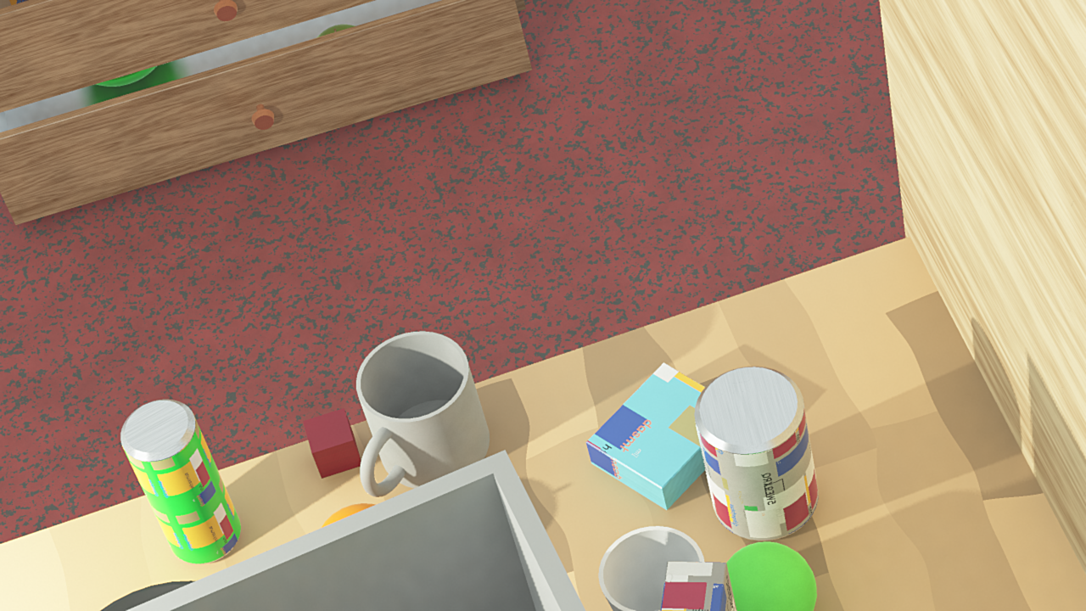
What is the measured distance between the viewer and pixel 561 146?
135.84 inches

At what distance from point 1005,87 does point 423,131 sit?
6.180ft

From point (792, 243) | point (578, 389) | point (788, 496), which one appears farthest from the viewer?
point (792, 243)

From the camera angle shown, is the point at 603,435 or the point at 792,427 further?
the point at 603,435

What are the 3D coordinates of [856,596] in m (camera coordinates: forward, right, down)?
(1.922, 0.213, 0.197)

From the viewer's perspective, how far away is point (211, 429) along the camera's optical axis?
10.696 feet

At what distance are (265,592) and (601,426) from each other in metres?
0.347

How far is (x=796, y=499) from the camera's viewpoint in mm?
1934

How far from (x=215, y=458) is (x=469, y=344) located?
31.9 centimetres

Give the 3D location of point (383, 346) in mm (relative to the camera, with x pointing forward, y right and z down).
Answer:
(2027, -115, 29)

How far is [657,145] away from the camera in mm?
3424

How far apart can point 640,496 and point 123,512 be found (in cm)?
38.4

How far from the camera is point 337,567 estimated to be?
1769 mm

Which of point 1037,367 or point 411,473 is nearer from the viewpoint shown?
point 1037,367

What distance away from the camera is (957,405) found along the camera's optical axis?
2009 mm

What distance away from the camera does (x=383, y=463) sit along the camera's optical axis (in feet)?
6.753

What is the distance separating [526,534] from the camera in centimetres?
172.8

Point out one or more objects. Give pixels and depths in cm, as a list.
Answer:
- block (333, 443): 204.3 cm
